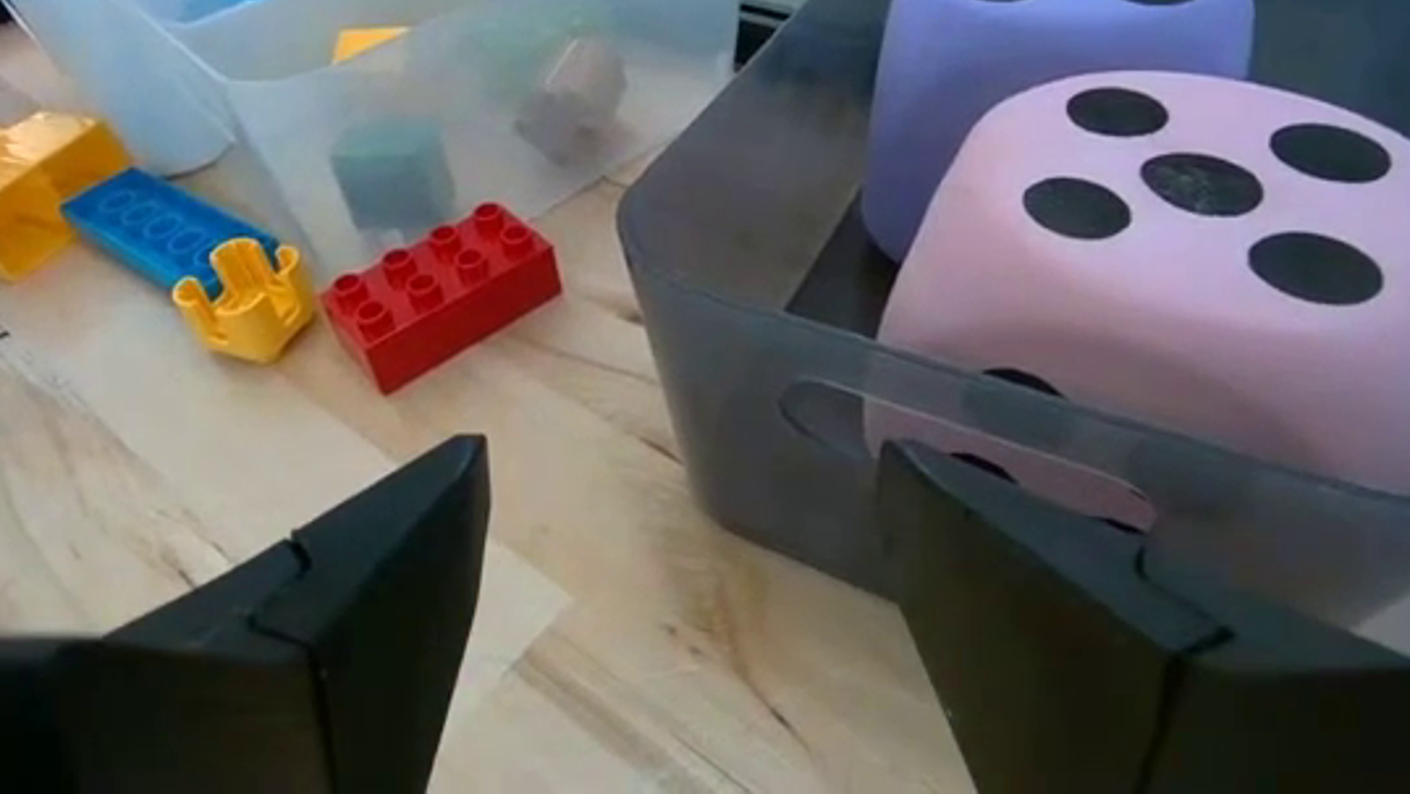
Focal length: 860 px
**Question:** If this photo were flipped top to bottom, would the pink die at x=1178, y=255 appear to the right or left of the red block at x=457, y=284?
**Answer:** right

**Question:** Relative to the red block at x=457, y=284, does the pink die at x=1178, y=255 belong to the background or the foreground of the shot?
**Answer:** the foreground

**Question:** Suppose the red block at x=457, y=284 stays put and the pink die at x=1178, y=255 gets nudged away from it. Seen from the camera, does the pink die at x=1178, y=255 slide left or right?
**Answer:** right

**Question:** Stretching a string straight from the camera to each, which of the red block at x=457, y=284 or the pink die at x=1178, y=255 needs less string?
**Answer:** the pink die

